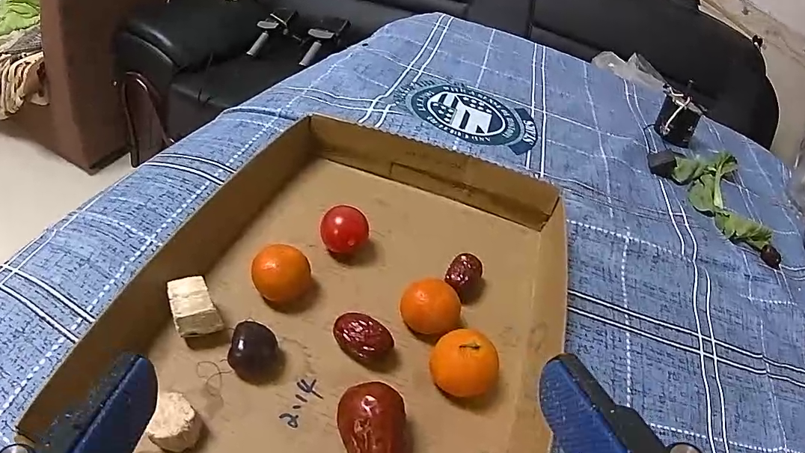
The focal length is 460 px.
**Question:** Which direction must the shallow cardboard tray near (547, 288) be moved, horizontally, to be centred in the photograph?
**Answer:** Left.

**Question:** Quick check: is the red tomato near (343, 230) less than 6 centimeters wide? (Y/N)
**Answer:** Y.

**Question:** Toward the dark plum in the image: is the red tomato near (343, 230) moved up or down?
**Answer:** Down.

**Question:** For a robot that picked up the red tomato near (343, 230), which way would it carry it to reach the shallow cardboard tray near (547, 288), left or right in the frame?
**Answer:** Right.

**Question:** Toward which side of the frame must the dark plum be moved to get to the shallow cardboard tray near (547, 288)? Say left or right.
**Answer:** Right.

